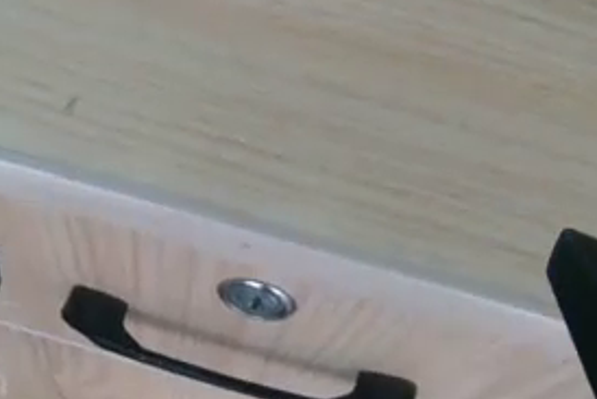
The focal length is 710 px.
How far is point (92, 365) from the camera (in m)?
0.361
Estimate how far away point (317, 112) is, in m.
0.211
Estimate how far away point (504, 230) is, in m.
0.207
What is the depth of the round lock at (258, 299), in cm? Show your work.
Actual span ≈ 2.6 cm
Edge pixels: (216, 288), (294, 308)
Span in the image = sqrt((294 - 216)^2 + (308 - 288)^2) = 81 px
Distance from the camera = focal length * actual span / span in the image = 710 * 2.6 / 81 = 22.8 cm
